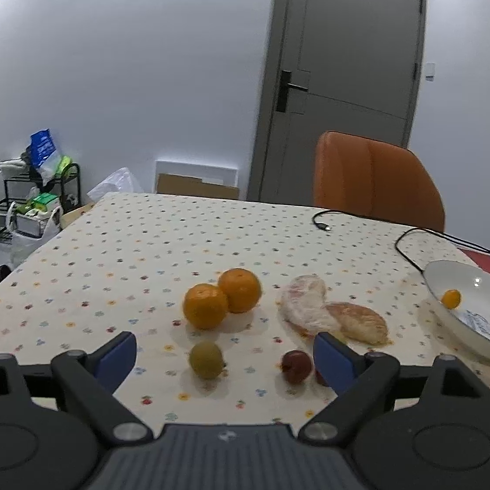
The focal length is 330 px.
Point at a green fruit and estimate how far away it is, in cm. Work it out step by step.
Pixel: (206, 359)
Edge pixels: (191, 370), (222, 352)
Apparent size = √((222 − 191)² + (370 − 352)²) = 36 px
Real size ≈ 2.5 cm
Distance from the camera = focal length × real size / apparent size = 330 × 2.5 / 36 = 22.9 cm
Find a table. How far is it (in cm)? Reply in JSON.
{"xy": [125, 247], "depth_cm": 39.1}
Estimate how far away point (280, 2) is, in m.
1.29
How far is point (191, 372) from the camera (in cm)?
23.1
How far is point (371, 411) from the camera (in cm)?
7.0
